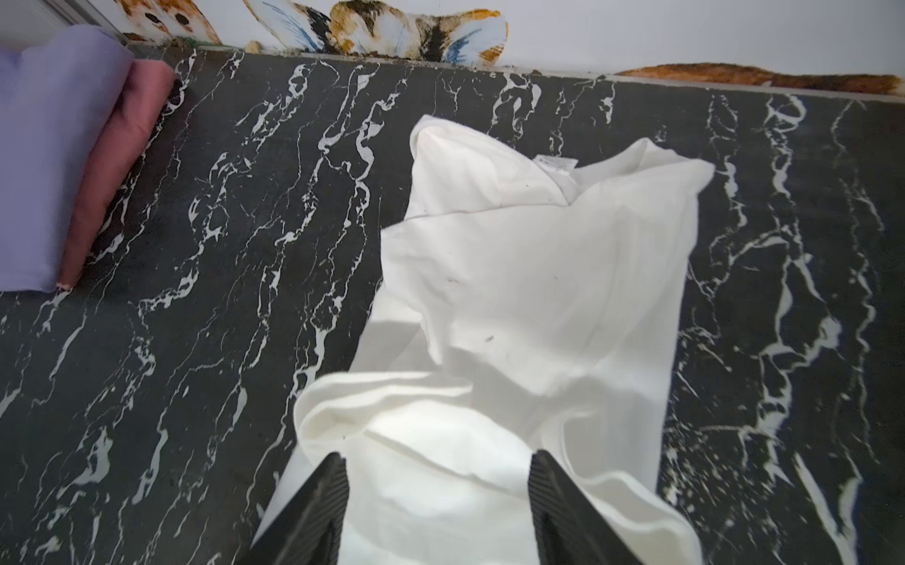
Expressed in the hand's own frame, the displacement to the pinkish t-shirt at (123, 162) is 33.2 centimeters to the left, 4.9 centimeters up and 28.4 centimeters forward.
The fingertips would draw level with the shirt at (539, 269) after a forward move of 15.9 centimeters.
In this image, the shirt at (539, 269) sits on the gripper's right.
